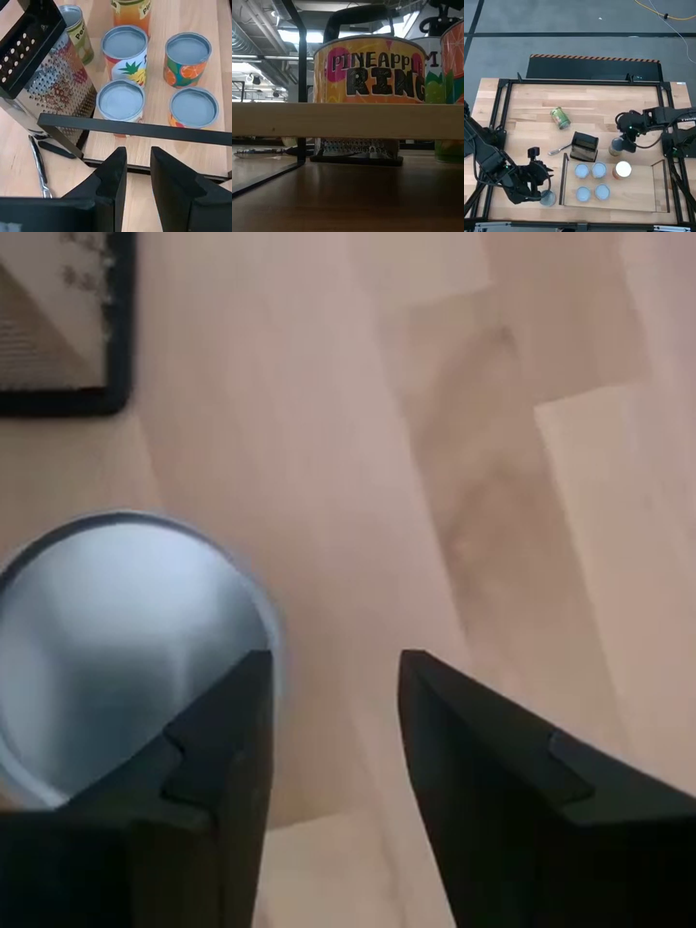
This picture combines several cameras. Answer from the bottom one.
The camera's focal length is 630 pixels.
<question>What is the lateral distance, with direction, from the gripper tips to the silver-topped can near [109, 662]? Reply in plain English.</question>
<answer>Just about 4.7 cm to the left.</answer>
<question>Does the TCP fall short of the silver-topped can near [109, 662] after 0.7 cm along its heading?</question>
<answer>Yep</answer>
